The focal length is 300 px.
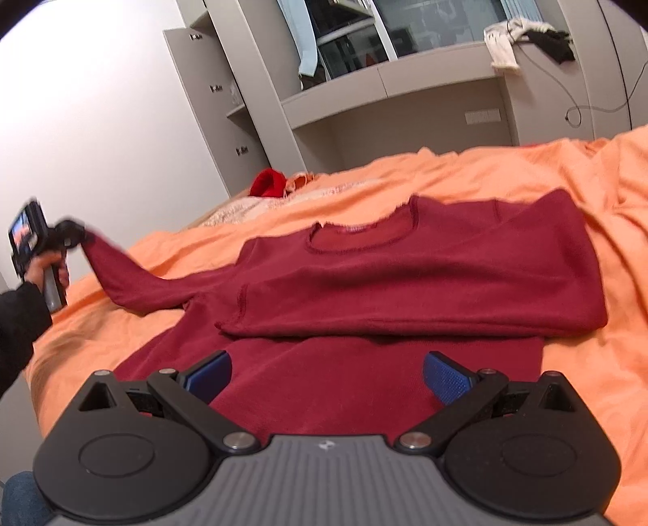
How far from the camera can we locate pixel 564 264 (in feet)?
0.589

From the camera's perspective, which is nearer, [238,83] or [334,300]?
[334,300]

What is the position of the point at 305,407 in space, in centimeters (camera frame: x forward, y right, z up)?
(16.7, -1.3, -7.5)

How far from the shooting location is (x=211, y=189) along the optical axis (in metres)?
1.925

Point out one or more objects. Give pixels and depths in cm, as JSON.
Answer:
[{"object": "sweater", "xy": [405, 279], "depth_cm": 24.1}]

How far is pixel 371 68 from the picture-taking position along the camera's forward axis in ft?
4.396

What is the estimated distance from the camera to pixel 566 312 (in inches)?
6.02

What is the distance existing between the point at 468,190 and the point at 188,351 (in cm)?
42.4

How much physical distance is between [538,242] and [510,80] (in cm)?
145.6

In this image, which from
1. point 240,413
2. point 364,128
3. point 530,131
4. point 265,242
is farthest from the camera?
point 364,128

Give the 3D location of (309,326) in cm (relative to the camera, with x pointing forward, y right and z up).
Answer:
(23.0, -1.5, -3.5)

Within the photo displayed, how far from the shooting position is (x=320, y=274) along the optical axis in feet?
0.937

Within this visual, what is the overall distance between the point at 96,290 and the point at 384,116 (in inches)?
81.01

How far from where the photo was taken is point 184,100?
1.641 meters

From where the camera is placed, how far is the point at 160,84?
57.79 inches

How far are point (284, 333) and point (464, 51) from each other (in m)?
1.612

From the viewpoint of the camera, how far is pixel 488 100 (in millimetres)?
1520

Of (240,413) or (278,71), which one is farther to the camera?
(278,71)
